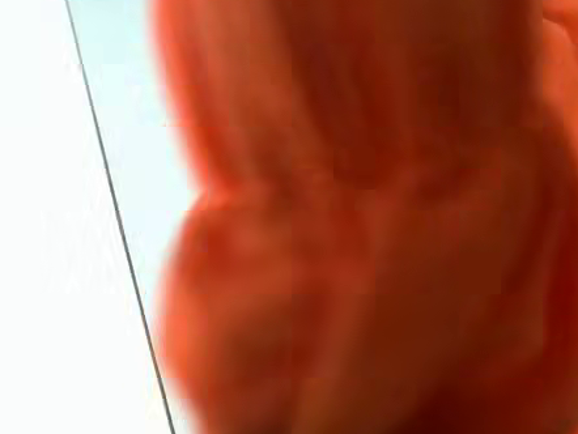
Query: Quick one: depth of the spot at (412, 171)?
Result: Approximately 3.0 inches.
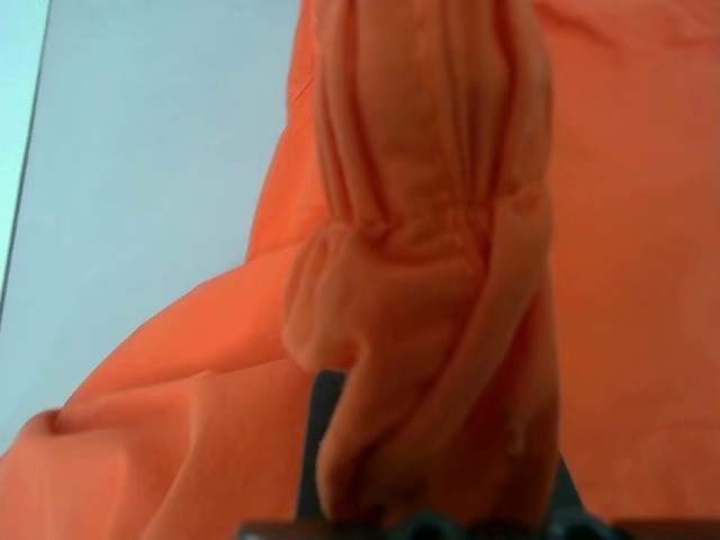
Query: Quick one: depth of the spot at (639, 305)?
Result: Approximately 6.2 inches.
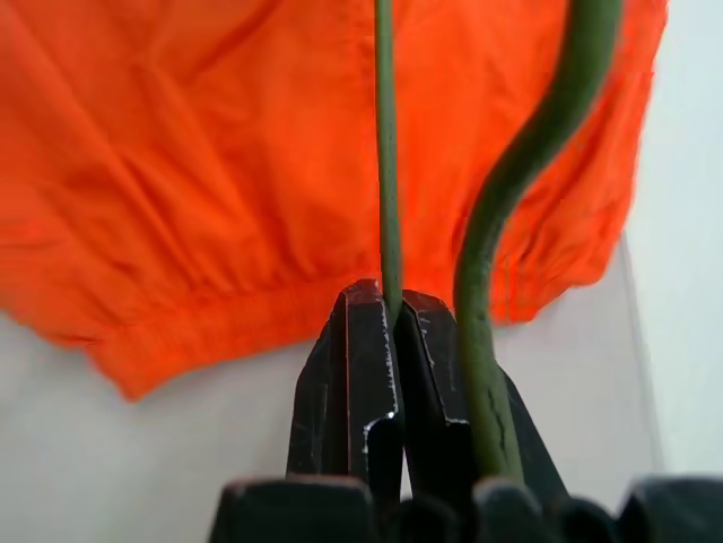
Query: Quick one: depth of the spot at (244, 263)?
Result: Approximately 5.8 inches.
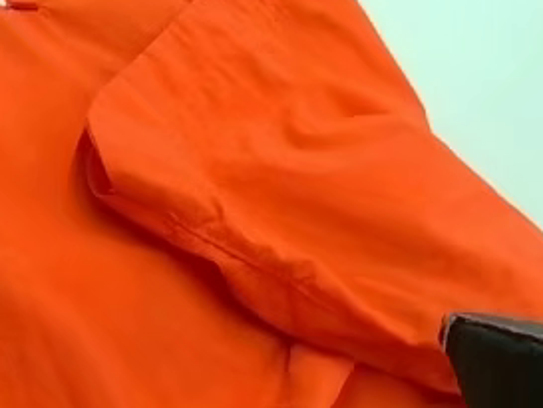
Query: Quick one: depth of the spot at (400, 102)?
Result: Approximately 13.6 inches.
